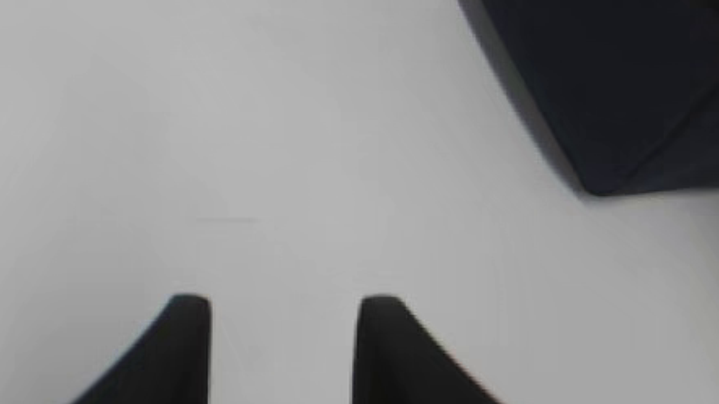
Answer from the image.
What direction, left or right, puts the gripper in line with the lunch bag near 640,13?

Right.

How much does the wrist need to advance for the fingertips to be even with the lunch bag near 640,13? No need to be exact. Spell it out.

Two hundred ninety-seven millimetres.

